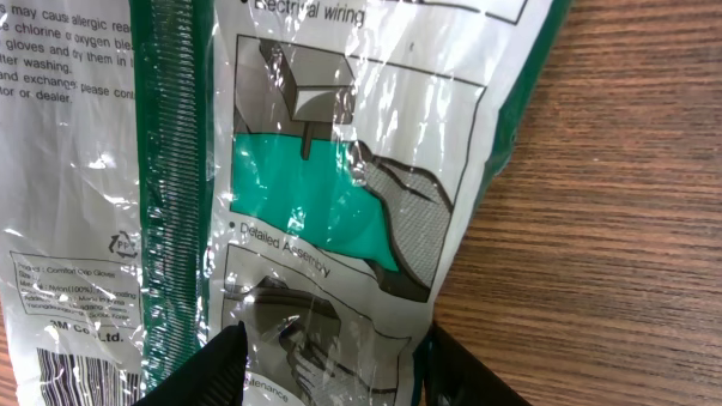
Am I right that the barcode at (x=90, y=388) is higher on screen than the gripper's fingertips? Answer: no
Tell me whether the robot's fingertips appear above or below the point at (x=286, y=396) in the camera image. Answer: above
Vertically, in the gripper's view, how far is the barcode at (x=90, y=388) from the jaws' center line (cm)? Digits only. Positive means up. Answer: -3.2
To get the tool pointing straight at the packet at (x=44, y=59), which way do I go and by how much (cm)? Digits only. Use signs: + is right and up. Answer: -6.5, +6.5
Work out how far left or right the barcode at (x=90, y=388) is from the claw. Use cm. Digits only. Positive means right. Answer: -7.7
